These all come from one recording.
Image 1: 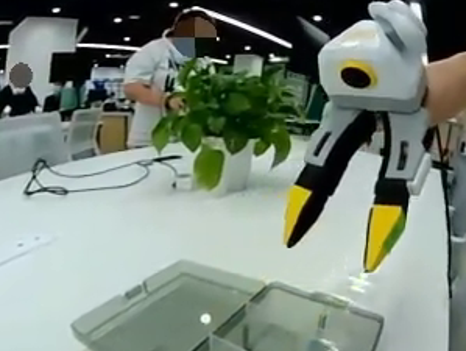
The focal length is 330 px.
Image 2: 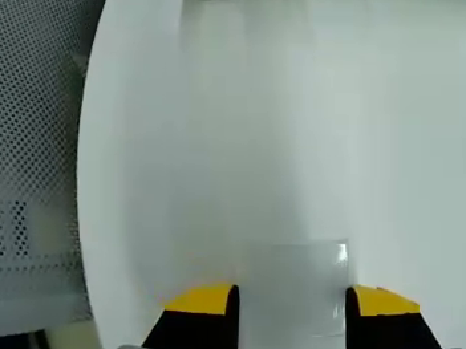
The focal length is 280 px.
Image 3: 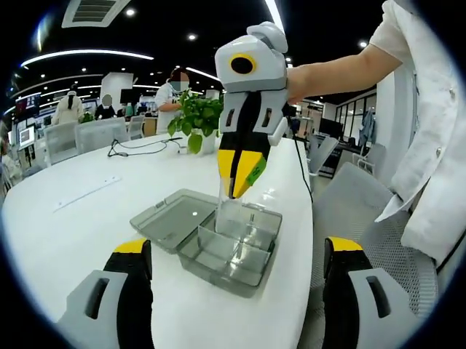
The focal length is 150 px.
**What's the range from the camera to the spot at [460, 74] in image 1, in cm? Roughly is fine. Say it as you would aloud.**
Twenty-four centimetres.

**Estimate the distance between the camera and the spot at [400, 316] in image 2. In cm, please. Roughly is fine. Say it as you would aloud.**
Seven centimetres.

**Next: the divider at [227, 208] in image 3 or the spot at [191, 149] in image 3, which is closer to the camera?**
The divider at [227, 208] in image 3.

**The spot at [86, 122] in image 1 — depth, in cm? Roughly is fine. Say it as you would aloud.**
Two hundred seventy-nine centimetres.

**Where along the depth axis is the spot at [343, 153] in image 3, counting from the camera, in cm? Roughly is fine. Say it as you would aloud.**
Two hundred forty-one centimetres.

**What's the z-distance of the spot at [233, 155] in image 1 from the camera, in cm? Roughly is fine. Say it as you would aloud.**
Seventy-four centimetres.

